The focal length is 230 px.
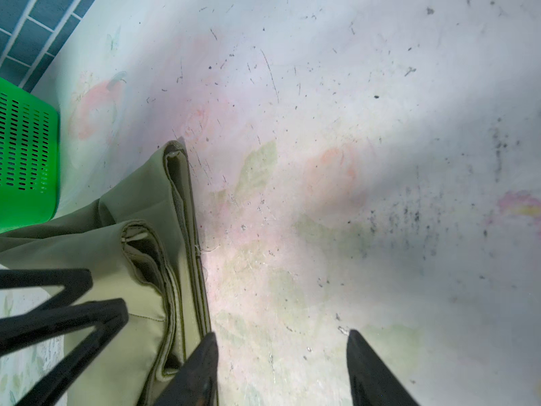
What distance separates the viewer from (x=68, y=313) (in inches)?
3.52

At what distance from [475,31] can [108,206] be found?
1.035 ft

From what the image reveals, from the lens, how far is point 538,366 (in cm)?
9.1

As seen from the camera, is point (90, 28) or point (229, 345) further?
point (90, 28)

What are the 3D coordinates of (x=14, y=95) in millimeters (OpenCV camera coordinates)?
(-386, -151, 367)

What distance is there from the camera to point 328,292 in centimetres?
14.2

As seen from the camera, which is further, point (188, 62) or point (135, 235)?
point (188, 62)

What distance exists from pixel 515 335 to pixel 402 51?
0.148 meters

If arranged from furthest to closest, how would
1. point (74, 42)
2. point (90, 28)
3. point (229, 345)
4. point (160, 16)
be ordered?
point (74, 42) > point (90, 28) > point (160, 16) > point (229, 345)

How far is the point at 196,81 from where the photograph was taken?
0.770 feet

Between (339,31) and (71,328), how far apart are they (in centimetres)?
21.1

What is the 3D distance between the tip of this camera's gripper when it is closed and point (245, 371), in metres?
0.099

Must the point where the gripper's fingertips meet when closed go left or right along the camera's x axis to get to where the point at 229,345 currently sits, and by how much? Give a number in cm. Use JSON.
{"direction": "left", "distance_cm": 3.4}

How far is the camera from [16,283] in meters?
0.122

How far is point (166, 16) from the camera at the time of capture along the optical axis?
0.277 m

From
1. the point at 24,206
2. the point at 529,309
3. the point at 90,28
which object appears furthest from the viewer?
the point at 90,28

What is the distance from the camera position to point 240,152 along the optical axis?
19.3cm

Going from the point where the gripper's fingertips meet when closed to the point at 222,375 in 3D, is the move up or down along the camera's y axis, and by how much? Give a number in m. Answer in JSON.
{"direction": "down", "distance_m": 0.072}

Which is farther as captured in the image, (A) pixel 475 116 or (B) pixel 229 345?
(B) pixel 229 345

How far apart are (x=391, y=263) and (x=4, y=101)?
0.538 metres

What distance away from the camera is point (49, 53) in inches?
19.90

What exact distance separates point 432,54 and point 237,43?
0.507 ft

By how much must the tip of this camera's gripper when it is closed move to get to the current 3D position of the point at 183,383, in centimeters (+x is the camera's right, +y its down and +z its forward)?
(-2.8, -0.4, -2.6)

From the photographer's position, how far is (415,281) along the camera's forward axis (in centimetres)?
11.8

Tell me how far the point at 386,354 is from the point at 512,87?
141 millimetres

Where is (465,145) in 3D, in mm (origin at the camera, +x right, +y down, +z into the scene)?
(100, -28, 115)

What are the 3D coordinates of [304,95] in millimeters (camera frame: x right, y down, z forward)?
(25, -72, 168)
